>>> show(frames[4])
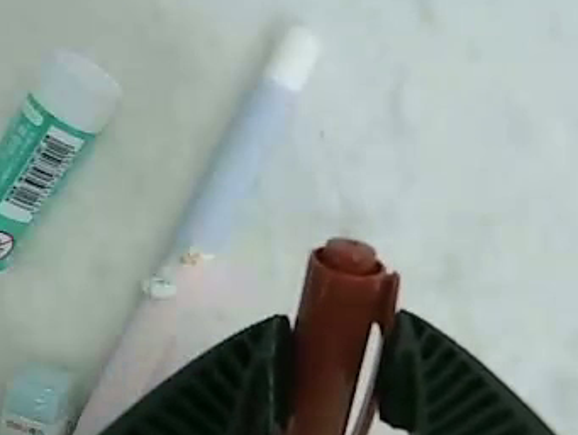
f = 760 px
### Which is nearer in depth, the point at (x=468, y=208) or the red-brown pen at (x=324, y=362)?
Of the point at (x=468, y=208) and the red-brown pen at (x=324, y=362), nearest the camera position is the red-brown pen at (x=324, y=362).

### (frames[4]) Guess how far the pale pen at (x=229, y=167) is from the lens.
The range from the camera to the pale pen at (x=229, y=167) is 0.201 metres.

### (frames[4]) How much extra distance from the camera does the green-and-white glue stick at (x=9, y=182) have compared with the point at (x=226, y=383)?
The difference in camera distance, the green-and-white glue stick at (x=9, y=182) minus the point at (x=226, y=383), is 0.080 metres.

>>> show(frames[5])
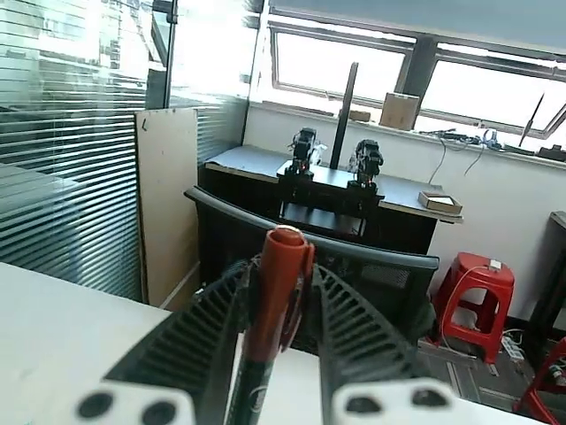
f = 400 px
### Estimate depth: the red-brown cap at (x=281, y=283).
The range from the camera to the red-brown cap at (x=281, y=283) is 0.132 metres.

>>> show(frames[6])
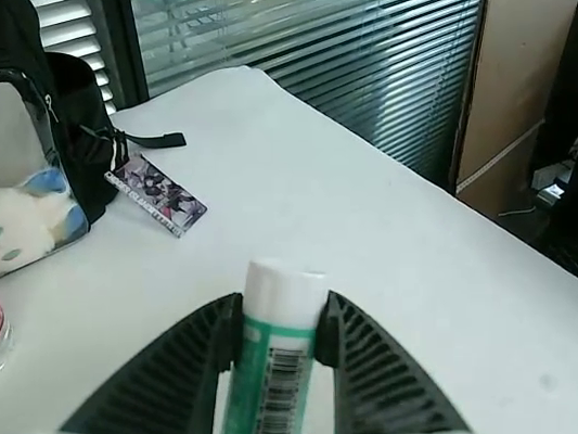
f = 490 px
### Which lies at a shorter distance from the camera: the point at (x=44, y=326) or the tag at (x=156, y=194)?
Depth-wise, of the point at (x=44, y=326) and the tag at (x=156, y=194), the nearer is the point at (x=44, y=326).

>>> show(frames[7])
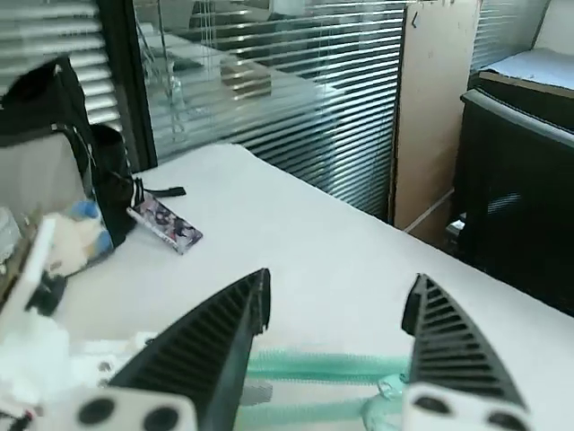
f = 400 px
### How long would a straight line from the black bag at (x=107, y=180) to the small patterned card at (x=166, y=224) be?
The black bag at (x=107, y=180) and the small patterned card at (x=166, y=224) are 0.098 metres apart.

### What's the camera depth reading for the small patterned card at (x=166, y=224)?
Measured from the camera, the small patterned card at (x=166, y=224) is 0.566 metres away.

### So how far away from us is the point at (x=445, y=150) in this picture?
From the viewpoint of this photo, the point at (x=445, y=150) is 1.280 metres away.

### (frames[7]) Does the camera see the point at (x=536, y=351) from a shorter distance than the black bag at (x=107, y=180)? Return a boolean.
true

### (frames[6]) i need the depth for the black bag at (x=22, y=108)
The z-distance from the camera to the black bag at (x=22, y=108) is 0.396 metres.

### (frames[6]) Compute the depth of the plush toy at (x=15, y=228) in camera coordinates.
The distance between the lens and the plush toy at (x=15, y=228) is 0.426 metres.

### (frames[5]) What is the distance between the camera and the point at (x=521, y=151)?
Relative to the camera, the point at (x=521, y=151) sits at a depth of 1.912 metres.

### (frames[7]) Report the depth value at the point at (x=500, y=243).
The distance from the camera to the point at (x=500, y=243) is 0.657 metres.

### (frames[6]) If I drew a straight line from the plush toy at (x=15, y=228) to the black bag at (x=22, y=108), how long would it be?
The distance from the plush toy at (x=15, y=228) to the black bag at (x=22, y=108) is 0.103 metres.

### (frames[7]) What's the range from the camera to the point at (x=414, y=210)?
Judging by eye, the point at (x=414, y=210) is 1.266 metres from the camera.

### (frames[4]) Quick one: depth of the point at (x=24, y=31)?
The point at (x=24, y=31) appears at a camera distance of 0.205 metres.

